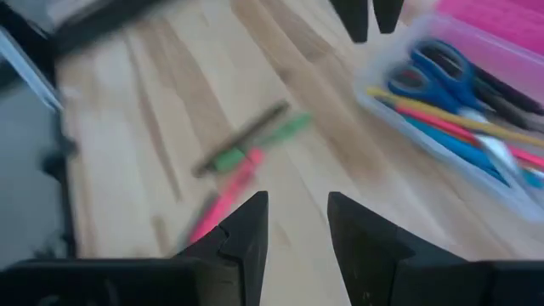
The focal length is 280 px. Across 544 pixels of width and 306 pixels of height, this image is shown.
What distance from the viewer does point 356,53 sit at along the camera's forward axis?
355 millimetres

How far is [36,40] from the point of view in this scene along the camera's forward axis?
0.476 metres

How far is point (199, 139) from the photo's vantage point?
1.172 ft

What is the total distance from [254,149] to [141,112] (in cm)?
19.3

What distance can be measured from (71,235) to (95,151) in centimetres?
11.7

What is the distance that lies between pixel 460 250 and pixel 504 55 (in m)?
0.200

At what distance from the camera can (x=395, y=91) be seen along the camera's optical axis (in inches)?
11.84

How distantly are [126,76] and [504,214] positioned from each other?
521mm

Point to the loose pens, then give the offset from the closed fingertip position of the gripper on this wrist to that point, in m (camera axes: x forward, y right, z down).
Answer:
[242,157], offset (0.219, -0.046, -0.015)

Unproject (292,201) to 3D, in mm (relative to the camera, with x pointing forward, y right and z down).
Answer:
(296, 22, 50)

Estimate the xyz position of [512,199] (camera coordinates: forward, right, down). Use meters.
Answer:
(0.244, 0.214, 0.040)

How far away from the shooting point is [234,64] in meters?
0.398

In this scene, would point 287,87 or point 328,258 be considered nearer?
point 328,258

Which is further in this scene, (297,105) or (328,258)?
(297,105)

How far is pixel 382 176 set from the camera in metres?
0.284

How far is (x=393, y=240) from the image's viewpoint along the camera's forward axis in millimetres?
67

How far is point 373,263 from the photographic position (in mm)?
69

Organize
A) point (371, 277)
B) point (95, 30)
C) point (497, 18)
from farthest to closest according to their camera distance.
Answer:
point (95, 30), point (497, 18), point (371, 277)
